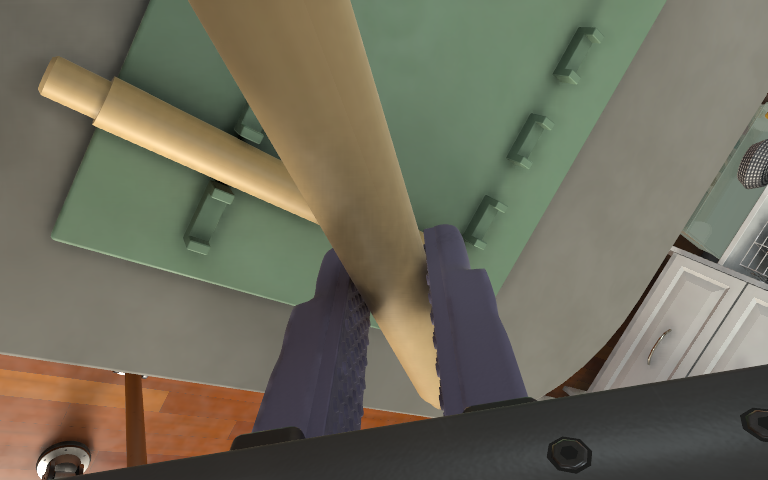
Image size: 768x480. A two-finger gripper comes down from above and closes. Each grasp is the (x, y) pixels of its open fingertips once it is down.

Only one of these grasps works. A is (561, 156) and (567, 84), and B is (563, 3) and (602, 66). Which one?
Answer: B

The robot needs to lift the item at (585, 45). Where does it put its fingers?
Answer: [[557, 41], [586, 69]]

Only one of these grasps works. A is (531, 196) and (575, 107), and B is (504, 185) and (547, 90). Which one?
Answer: B

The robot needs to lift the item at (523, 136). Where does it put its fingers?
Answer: [[509, 128], [540, 150]]

